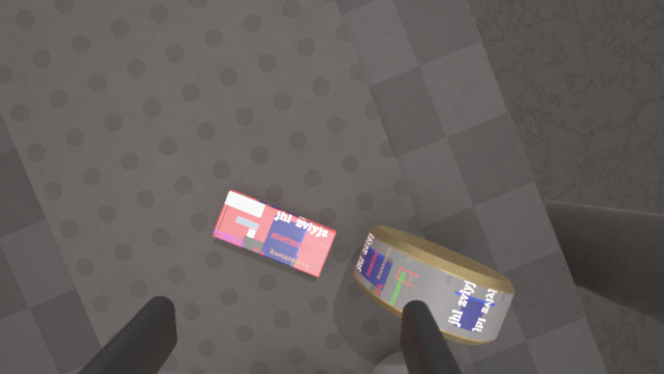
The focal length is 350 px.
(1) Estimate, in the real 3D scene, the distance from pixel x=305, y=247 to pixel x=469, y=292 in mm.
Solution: 109
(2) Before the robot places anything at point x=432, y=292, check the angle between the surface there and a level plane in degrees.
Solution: 18
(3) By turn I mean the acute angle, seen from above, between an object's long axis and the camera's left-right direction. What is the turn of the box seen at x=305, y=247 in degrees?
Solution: 22
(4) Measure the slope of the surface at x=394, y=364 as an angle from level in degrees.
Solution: 87
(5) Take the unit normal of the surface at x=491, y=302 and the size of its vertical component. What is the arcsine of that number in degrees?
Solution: 67
